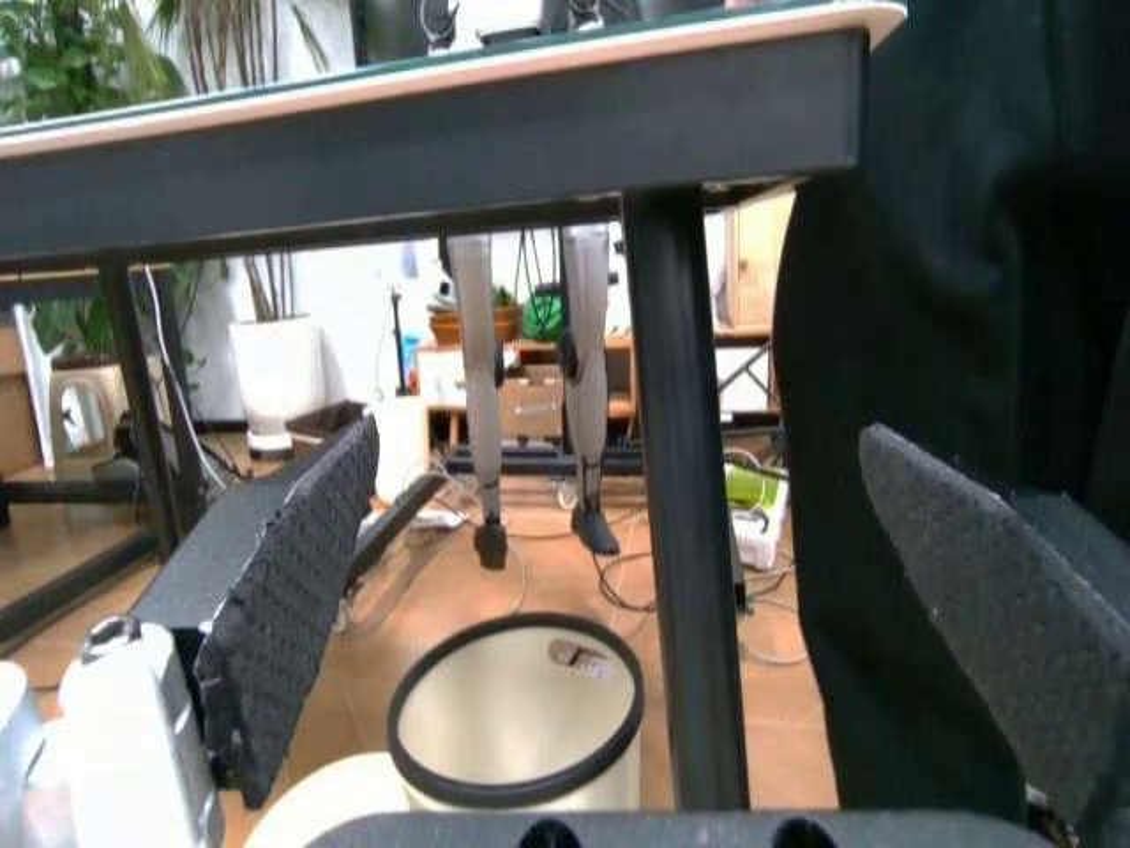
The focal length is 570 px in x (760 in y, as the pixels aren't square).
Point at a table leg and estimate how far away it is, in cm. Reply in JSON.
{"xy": [668, 287], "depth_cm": 30.1}
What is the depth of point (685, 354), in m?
0.307
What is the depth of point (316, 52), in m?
2.470
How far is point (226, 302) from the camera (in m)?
3.018
